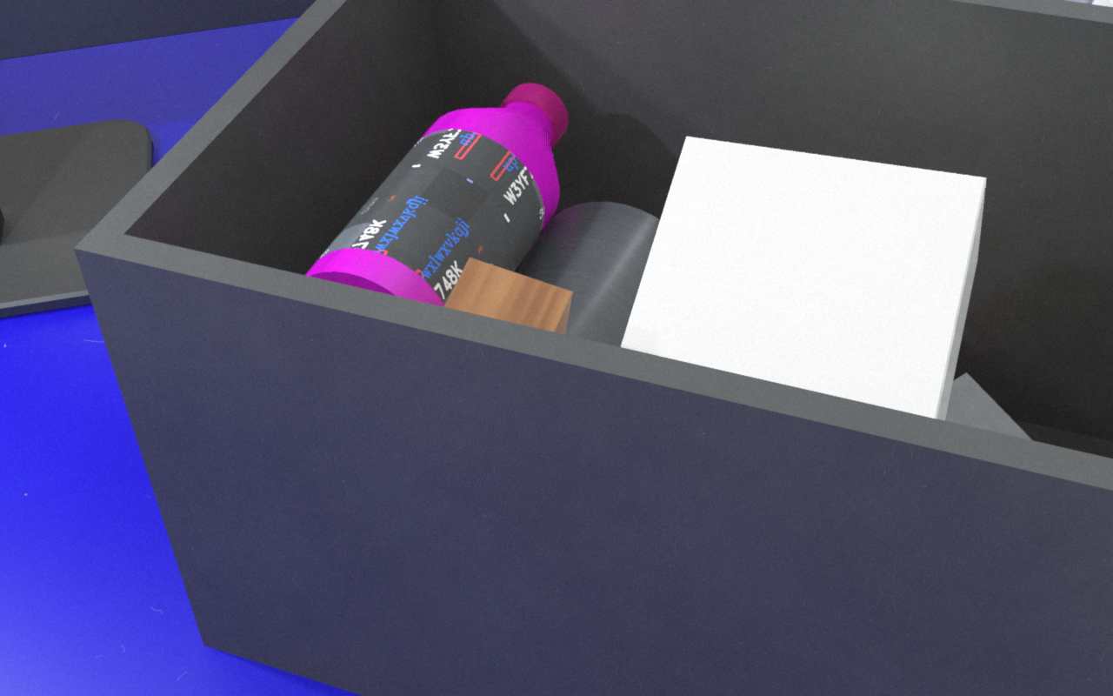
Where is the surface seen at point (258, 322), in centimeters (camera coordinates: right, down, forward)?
(-10.1, -0.9, 56.4)

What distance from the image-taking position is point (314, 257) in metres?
0.72

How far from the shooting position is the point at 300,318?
0.55 m

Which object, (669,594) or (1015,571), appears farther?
(669,594)

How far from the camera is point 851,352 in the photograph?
1.935 feet

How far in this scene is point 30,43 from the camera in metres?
0.89

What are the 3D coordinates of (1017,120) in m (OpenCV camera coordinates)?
(0.190, -0.094, 0.686)

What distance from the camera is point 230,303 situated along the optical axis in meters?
0.56

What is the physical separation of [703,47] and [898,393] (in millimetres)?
213

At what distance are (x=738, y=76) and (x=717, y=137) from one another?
0.04 meters

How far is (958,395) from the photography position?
69.0 centimetres

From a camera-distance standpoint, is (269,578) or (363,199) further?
(363,199)

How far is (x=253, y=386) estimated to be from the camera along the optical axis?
0.59 metres

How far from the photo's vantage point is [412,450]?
57.6cm

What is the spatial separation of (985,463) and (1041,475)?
0.051 feet

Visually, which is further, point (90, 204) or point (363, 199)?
point (90, 204)

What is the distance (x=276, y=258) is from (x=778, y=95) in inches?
8.95

